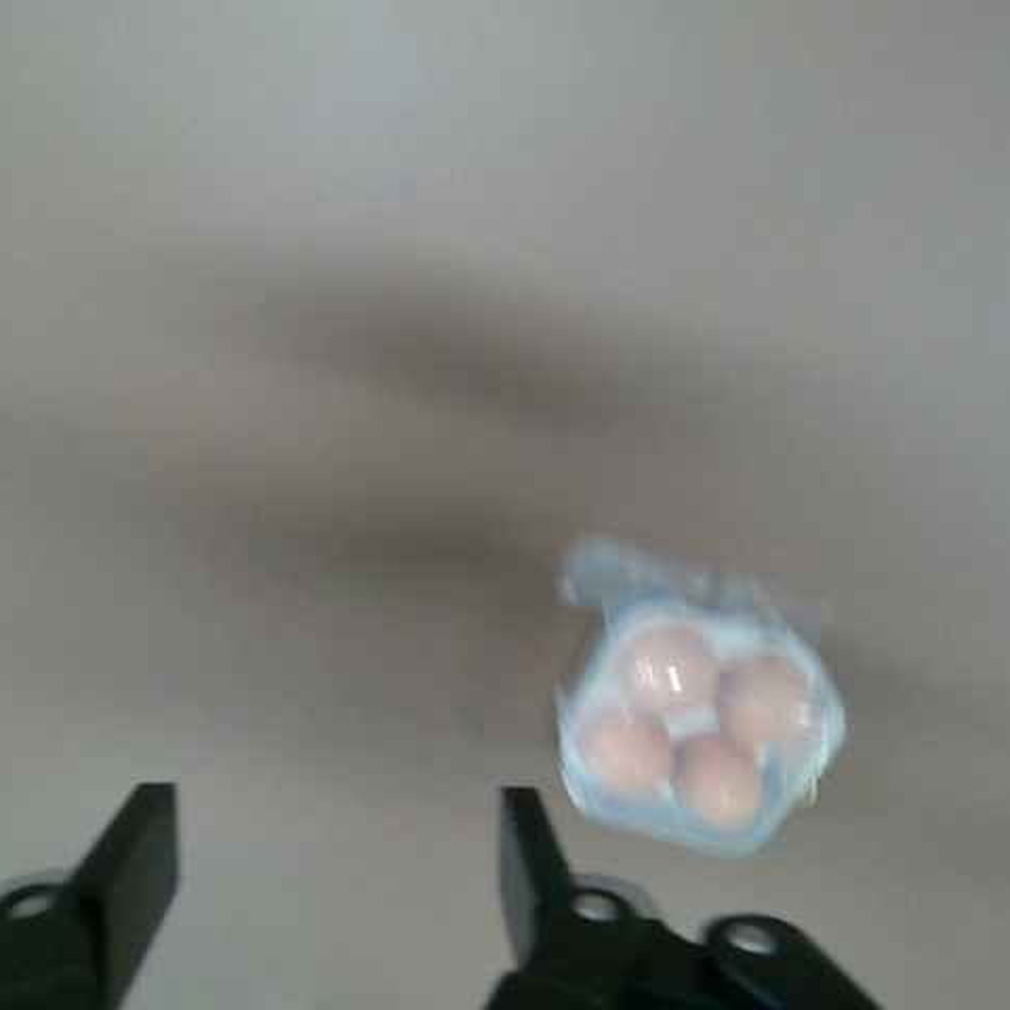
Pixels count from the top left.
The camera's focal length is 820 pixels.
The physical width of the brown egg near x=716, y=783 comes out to 1.5 inches.
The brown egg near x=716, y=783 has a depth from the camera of 14.2 inches.
